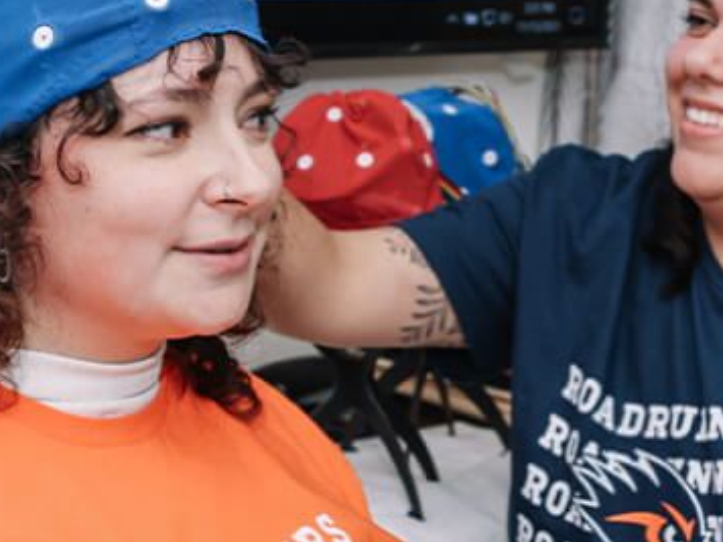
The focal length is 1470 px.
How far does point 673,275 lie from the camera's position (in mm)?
1551

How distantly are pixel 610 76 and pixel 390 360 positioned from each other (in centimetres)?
72

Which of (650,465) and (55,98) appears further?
(650,465)

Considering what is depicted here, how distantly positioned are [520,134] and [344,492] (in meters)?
1.16

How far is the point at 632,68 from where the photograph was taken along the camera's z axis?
2.22 meters

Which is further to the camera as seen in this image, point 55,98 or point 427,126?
point 427,126

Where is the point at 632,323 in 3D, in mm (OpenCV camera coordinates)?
(288, 56, 1546)

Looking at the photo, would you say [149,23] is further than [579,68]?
No

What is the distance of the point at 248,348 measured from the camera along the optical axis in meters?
1.87

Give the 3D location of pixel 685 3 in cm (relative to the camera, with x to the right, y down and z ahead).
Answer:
(48, -40, 215)

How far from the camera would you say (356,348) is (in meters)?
1.59

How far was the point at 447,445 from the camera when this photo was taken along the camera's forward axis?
1859mm

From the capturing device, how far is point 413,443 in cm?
170

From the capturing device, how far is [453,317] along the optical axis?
5.23 ft

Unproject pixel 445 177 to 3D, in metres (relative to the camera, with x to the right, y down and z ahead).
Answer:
(0.10, -0.11, 1.71)

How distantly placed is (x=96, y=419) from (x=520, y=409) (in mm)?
690

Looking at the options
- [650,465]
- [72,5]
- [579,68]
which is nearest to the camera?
[72,5]

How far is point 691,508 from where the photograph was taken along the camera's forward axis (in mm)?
1439

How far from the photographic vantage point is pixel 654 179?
5.32 ft

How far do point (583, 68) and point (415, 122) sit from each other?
0.72 metres

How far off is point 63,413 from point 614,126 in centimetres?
147

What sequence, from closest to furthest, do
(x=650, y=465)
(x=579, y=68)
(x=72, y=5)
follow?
(x=72, y=5) < (x=650, y=465) < (x=579, y=68)

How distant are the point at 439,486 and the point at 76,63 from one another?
0.94 meters
